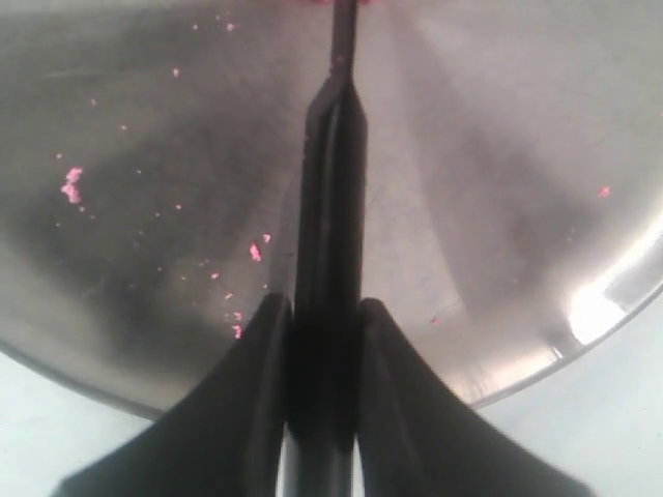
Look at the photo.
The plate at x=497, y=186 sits 15.0 cm from the camera.
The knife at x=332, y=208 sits 11.4 cm from the camera.
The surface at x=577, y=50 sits 14.3 cm from the camera.
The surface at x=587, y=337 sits 17.1 cm from the camera.
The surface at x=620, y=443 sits 19.1 cm from the camera.
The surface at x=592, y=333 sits 17.1 cm from the camera.
